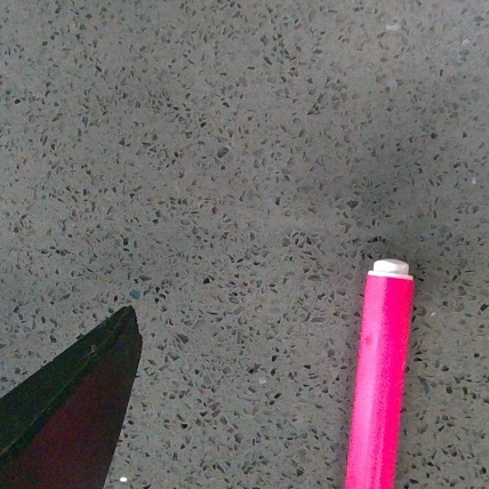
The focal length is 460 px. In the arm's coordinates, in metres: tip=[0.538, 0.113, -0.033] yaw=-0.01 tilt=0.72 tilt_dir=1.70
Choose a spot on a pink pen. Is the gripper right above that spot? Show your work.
Pink pen: at (383, 386)
Going straight down, the gripper lands at: (323, 316)
Error right in the image ≈ 0.019 m
Error up in the image ≈ -0.022 m
Image right, in the arm's axes = (cos(yaw), sin(yaw)) = (cos(-0.01), sin(-0.01)) = (1.000, -0.010)
Image up, in the arm's axes = (-sin(yaw), cos(yaw)) = (0.010, 1.000)
Move = error right · image right + error up · image up = 0.019 · (1.000, -0.010) + (-0.022) · (0.010, 1.000) = (0.019, -0.022) m
Target = tip + move = (0.538, 0.113) + (0.019, -0.022) = (0.557, 0.091) m
Distance to move = √(0.019² + (-0.022)²) = 0.029 m
Lined up (within 0.02 m)? 0.029 ≥ 0.02, so no
